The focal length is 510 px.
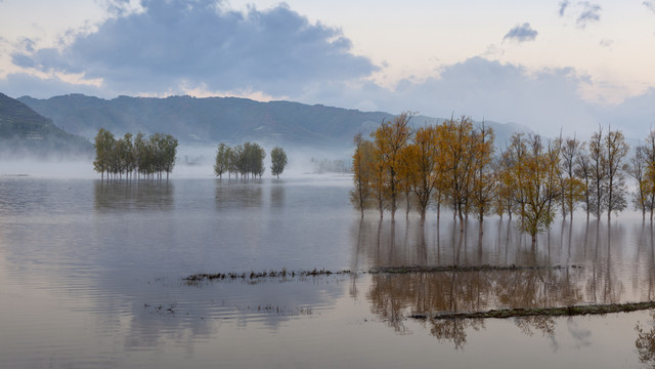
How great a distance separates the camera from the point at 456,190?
63.2 m

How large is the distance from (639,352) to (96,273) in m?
30.9

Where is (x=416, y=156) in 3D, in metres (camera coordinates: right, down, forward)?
(11.99, -3.81, 68.69)

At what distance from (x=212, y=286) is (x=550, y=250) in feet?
116

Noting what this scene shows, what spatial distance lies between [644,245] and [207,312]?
170ft

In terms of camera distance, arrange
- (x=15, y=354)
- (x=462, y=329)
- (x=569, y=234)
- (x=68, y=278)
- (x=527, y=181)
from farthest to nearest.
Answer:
(x=569, y=234) → (x=527, y=181) → (x=68, y=278) → (x=462, y=329) → (x=15, y=354)

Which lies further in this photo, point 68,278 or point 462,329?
point 68,278

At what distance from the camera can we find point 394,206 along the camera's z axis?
76.2 meters

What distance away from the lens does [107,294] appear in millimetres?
27672

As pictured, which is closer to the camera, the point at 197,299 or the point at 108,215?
the point at 197,299

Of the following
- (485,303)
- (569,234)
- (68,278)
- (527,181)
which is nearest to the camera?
(485,303)

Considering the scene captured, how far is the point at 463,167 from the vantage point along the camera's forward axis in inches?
2522

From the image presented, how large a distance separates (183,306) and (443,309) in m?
12.8

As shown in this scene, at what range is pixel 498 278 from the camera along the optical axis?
33938mm

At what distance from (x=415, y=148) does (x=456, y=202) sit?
9232 mm

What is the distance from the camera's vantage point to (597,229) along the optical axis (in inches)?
2963

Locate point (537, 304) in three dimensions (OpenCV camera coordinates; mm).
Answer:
(10891, 6227, 26266)

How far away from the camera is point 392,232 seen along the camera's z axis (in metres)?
63.5

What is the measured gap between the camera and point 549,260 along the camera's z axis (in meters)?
43.4

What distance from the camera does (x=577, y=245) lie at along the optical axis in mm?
55531

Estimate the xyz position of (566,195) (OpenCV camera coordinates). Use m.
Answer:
(24.80, 1.11, 52.62)

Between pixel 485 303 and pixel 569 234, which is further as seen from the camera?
pixel 569 234

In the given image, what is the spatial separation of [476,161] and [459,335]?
1819 inches
